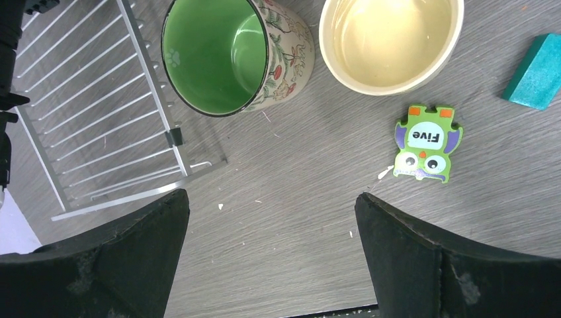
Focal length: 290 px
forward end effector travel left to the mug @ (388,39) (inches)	7
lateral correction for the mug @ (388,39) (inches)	right by 4
